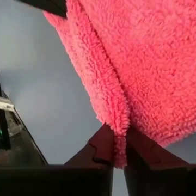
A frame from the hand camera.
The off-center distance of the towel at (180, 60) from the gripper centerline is 32 mm right.
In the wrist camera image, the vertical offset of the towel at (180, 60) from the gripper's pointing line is 42 mm up.
